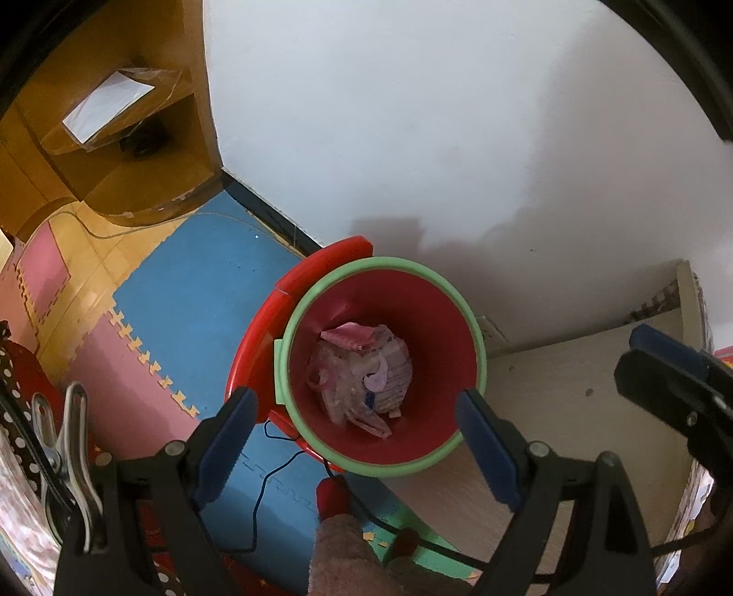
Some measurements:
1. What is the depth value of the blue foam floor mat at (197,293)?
Roughly 72.1 cm.
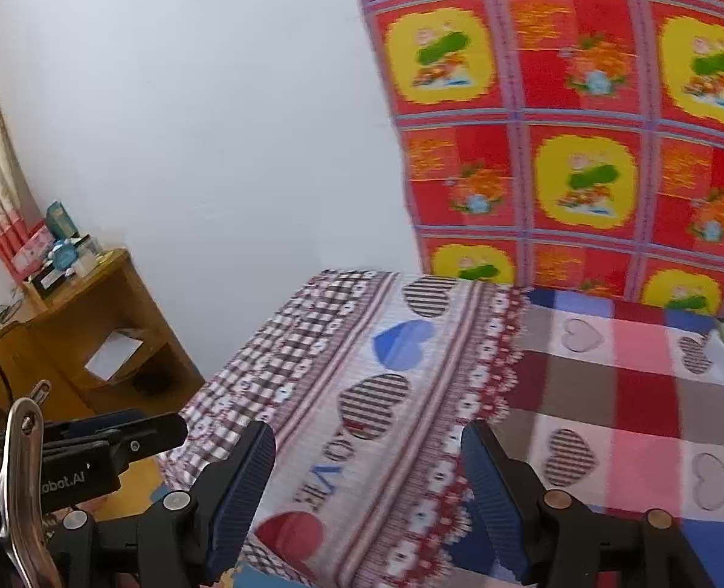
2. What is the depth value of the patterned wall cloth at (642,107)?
Roughly 25.6 cm.
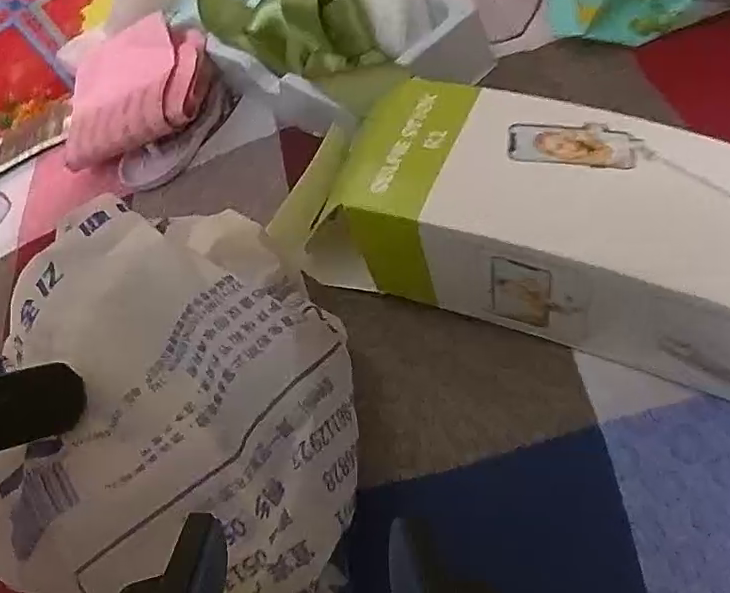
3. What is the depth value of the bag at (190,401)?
Roughly 14.1 cm.
